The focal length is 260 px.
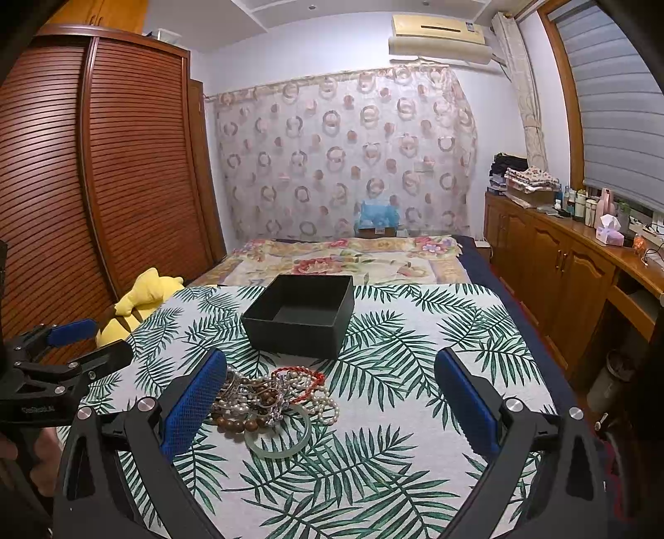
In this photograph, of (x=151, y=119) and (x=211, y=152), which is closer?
(x=151, y=119)

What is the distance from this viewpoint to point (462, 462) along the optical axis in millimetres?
167

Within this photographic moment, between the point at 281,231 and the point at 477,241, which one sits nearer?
the point at 477,241

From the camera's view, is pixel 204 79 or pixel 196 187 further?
pixel 204 79

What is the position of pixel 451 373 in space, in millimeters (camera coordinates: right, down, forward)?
(49, 38, 90)

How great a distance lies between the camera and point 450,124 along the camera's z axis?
1.66 metres

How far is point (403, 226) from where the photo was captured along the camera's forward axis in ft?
7.06

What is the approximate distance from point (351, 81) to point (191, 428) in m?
2.35

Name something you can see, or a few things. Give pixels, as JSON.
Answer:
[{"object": "cluttered wooden sideboard", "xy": [581, 257]}, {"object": "pale green jade bangle", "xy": [278, 440]}]

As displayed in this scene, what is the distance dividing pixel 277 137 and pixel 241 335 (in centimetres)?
210.5

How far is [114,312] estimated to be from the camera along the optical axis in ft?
1.90

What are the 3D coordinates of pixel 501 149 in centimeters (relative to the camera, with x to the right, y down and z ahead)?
(148.6, -113.0, 163.7)

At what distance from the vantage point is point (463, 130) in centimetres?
165.9

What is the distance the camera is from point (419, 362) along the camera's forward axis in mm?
294

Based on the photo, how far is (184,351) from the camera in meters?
0.35

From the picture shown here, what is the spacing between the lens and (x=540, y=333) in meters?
1.13

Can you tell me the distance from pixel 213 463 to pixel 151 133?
136.2 centimetres

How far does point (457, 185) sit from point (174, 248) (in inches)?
83.78
